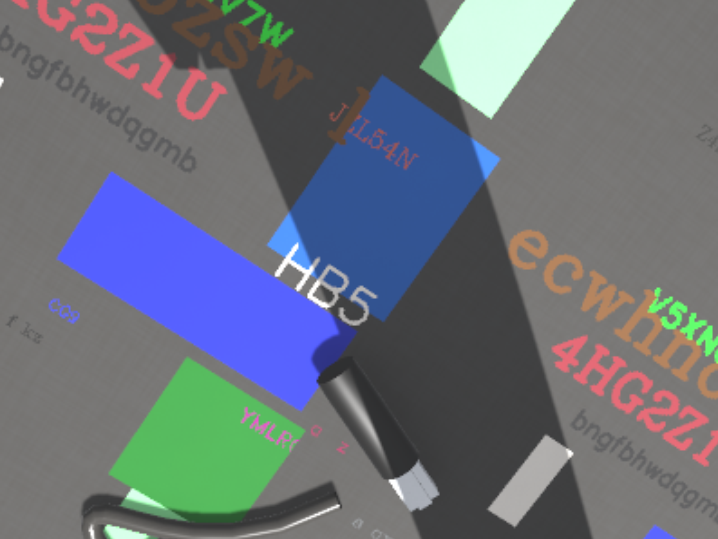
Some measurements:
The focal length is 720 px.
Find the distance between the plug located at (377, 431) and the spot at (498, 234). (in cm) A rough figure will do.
8
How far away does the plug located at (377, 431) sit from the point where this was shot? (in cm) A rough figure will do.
24
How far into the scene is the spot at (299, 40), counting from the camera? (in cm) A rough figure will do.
22
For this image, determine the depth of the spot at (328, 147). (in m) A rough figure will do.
0.23
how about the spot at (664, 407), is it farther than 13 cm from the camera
yes
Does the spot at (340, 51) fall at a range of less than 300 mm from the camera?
yes
